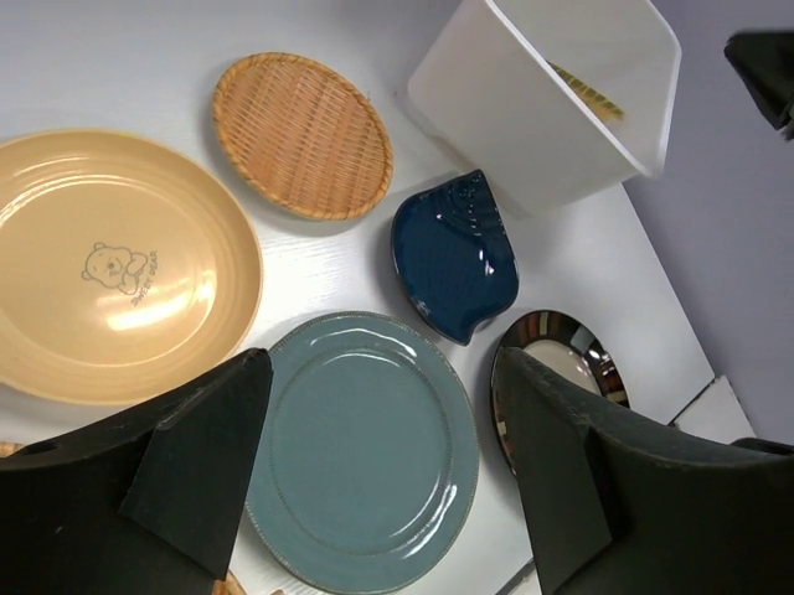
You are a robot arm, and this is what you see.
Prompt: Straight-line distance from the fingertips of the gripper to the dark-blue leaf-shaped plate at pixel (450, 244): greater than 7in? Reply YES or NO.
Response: YES.

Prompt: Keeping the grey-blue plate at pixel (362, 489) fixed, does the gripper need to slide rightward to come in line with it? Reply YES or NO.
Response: NO.

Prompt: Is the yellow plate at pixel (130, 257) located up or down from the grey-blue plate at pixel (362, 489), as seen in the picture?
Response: up

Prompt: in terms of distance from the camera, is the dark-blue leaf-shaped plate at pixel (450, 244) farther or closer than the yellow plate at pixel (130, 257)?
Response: farther

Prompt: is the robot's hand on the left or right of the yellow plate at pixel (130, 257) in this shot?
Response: right

